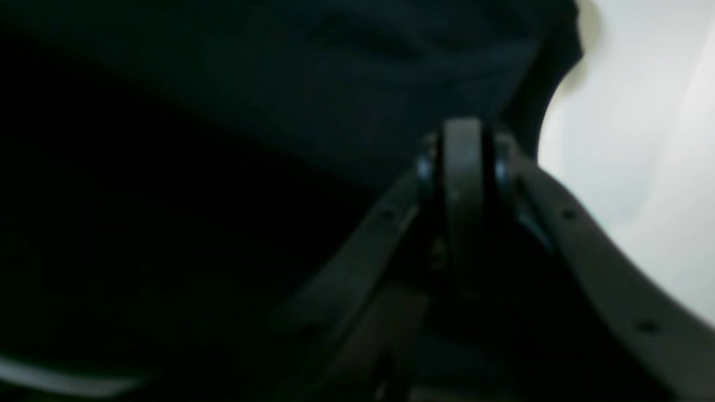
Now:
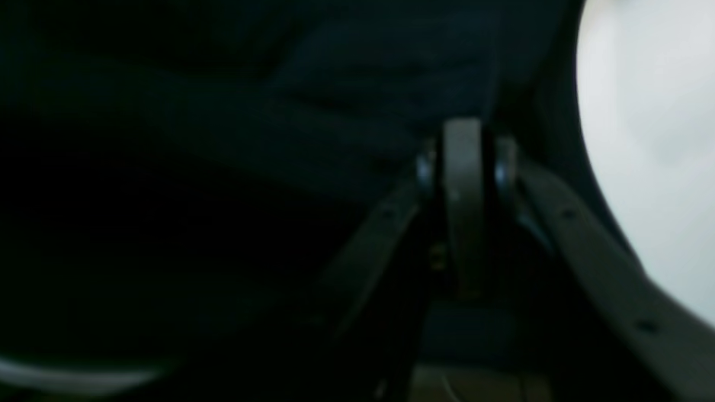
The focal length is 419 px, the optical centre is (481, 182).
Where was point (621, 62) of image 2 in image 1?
[565, 149]
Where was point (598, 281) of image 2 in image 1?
on the gripper
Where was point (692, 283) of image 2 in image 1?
hidden
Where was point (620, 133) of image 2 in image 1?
hidden
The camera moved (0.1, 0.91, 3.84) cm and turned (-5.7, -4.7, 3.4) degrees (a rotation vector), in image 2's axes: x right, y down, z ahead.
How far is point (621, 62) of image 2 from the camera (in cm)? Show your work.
Match in image 1: (565, 149)
Lens distortion: small
Corrected for the turn = (565, 149) rotated by (5.7, 4.7, -3.4) degrees = (599, 99)
Disparity in y = 99 - 62 = 37 px
Pixels from centre = 99 - 182 = -83 px
Depth = (focal length × move down - pixels from centre × move ahead) / disparity = (419 × 0.91 - (-83) × 3.84) / 37 = (381.29 - (-318.72)) / 37 = 700.01 / 37 = 18.9 cm
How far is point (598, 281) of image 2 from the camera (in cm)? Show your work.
Match in image 1: it moves with the camera, so can't triangulate
Depth by eye ≈ 6.6 cm
